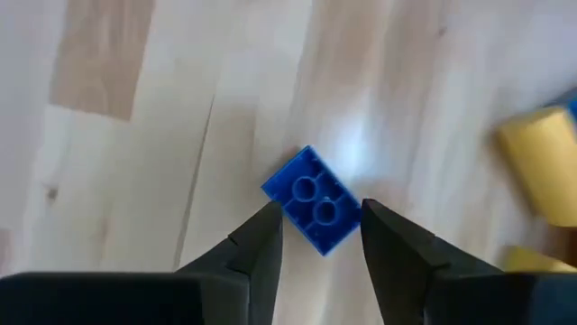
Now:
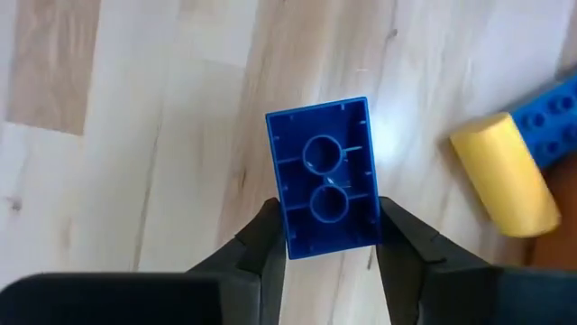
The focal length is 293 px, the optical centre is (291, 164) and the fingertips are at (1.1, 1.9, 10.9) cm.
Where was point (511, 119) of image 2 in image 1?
[566, 113]
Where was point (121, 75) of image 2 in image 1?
[173, 63]
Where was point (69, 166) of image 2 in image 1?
[112, 153]
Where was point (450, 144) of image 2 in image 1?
[497, 139]
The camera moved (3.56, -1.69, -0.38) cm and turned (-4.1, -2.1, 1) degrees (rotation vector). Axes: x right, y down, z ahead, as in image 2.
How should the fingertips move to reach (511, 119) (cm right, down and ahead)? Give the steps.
Same point in image 1: (566, 113)
Lens distortion: small
Without the rotation = (566, 113) rotated by (4.1, 2.1, -1) degrees = (591, 84)
Disparity in x = 591 - 511 = 80 px
Pixels from centre = 591 - 291 = 300 px
Depth = (focal length * move right - pixels from centre * move ahead) / disparity = (293 * 3.56 - 300 * (-0.38)) / 80 = (1043.08 - (-114)) / 80 = 1157.08 / 80 = 14.5 cm
Right of the camera = (x - centre x) * depth / focal length = (511 - 291) * 14.5 / 293 = 10.9 cm
Down from the camera = (y - centre y) * depth / focal length = (119 - 164) * 14.5 / 293 = -2.2 cm
Offset = (right, down, depth) - fingertips = (10.9, -2.2, 14.5) - (1.1, 1.9, 10.9) = (9.8, -4.1, 3.6) cm
Would closing now pinch that exact spot? no
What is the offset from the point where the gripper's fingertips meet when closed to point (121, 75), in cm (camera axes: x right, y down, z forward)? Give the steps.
Same point in image 1: (173, 63)
Lens distortion: small
Without the rotation = (173, 63) rotated by (4.1, 2.1, -1) degrees = (180, 43)
Disparity in x = 180 - 121 = 59 px
Pixels from centre = 180 - 291 = -111 px
Depth = (focal length * move right - pixels from centre * move ahead) / disparity = (293 * 3.56 - (-111) * (-0.38)) / 59 = (1043.08 - 42.18) / 59 = 1000.9 / 59 = 17.0 cm
Right of the camera ≈ -10.1 cm
Down from the camera ≈ -5.2 cm
Offset = (right, down, depth) - fingertips = (-10.1, -5.2, 17.0) - (1.1, 1.9, 10.9) = (-11.2, -7.1, 6.1) cm
Would closing now pinch that exact spot? no
